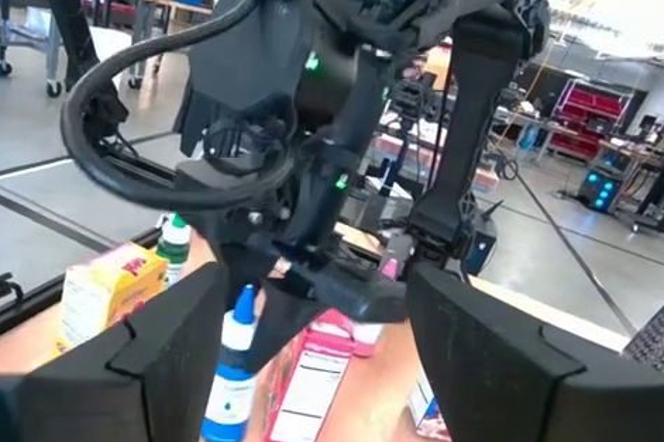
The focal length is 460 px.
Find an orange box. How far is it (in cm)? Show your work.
Location: (113, 283)
Edge pixels: (61, 315), (156, 254)
Span in the image = √((156 − 61)² + (315 − 254)²) = 113 px
True span ≈ 8.0 cm
Distance from the camera = focal length × true span / span in the image = 460 × 8.0 / 113 = 32.6 cm
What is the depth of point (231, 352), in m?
0.298
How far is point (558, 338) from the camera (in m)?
0.069
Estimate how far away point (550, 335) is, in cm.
6.9
